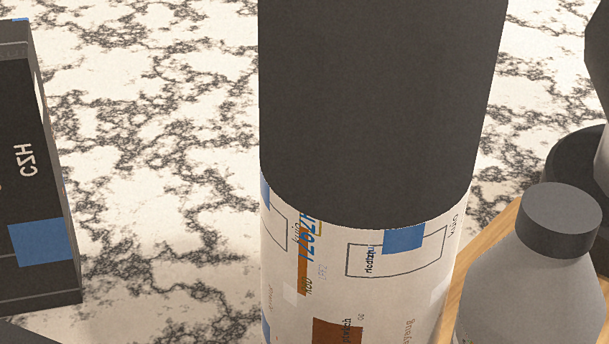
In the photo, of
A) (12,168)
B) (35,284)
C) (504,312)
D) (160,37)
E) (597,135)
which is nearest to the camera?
(504,312)

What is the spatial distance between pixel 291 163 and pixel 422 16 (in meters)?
0.075

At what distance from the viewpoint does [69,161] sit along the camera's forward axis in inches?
22.18

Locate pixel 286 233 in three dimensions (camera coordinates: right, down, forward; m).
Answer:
(-0.007, 0.025, 0.306)

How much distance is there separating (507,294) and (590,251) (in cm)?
20.2

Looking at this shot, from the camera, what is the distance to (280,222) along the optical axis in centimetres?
30.6

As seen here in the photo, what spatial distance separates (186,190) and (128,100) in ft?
0.420

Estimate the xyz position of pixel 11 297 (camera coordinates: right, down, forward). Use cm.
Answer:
(-16.7, 7.2, 43.9)

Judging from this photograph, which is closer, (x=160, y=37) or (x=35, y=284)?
(x=35, y=284)

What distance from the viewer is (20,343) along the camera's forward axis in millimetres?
284

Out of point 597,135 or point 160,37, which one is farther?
point 160,37

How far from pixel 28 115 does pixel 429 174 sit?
0.204 meters

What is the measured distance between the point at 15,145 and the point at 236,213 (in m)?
0.178

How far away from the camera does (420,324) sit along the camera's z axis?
0.332 m

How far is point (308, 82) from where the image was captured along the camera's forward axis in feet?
0.837

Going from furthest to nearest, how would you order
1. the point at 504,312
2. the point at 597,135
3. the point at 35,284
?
the point at 597,135 → the point at 35,284 → the point at 504,312

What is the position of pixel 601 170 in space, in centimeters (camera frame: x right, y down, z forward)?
(19.1, -0.1, 49.6)

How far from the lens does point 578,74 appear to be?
679mm

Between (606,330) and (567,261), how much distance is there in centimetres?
18.5

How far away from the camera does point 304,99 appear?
0.854 feet

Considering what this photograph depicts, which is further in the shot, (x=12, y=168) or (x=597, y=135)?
(x=597, y=135)

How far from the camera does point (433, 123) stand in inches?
10.22

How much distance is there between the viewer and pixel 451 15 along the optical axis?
24.0cm
